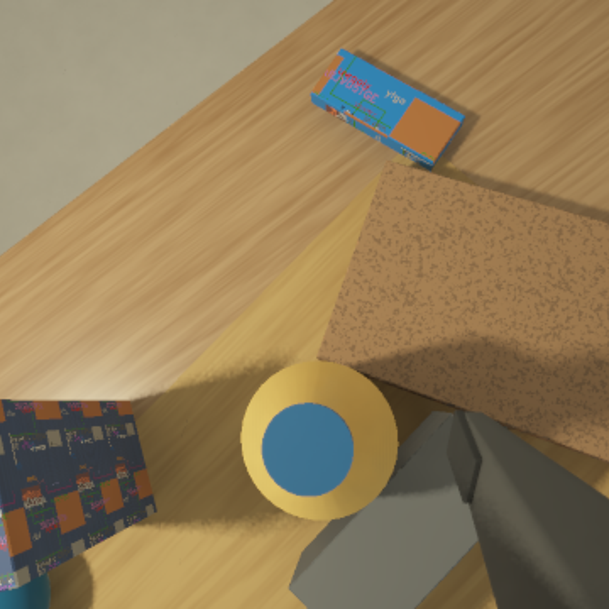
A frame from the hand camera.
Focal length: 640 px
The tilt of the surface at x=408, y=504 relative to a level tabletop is 0 deg.
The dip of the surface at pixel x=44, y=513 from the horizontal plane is 90 deg.
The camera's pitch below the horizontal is 80 deg.
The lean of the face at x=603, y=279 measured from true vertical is 90 deg.
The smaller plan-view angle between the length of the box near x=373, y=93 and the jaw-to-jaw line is 35 deg.
